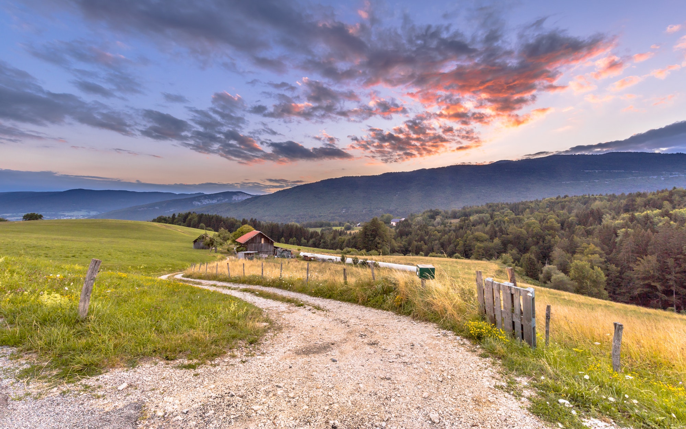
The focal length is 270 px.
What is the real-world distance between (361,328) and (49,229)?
81.6 m

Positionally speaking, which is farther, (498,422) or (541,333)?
(541,333)

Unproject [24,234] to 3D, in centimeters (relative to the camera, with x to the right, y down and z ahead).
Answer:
(-5808, 360, 4859)

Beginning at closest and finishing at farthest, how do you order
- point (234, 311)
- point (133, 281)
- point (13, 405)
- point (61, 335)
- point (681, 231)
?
point (13, 405) → point (61, 335) → point (234, 311) → point (133, 281) → point (681, 231)

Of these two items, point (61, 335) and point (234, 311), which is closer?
point (61, 335)

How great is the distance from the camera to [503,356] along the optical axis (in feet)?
20.0

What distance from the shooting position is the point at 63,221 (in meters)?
73.6

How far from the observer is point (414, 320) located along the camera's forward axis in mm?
9352

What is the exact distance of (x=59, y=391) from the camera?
170 inches

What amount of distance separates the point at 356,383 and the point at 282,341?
3.25m

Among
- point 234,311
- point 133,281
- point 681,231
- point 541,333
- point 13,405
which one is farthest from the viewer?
point 681,231

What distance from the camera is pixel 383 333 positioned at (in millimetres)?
8133

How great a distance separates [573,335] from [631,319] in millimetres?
7382

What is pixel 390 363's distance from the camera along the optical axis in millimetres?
6023

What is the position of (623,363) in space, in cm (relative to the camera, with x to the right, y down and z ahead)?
(635, 336, 603)

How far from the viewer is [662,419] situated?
3.83 m

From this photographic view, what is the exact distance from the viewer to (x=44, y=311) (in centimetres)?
640

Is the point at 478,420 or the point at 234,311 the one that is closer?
the point at 478,420

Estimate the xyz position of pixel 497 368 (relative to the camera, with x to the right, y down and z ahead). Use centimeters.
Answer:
(328, 326, 565)

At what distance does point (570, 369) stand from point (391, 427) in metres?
3.97

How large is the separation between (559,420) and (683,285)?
3113 inches

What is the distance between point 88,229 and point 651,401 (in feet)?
289

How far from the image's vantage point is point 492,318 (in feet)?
25.1
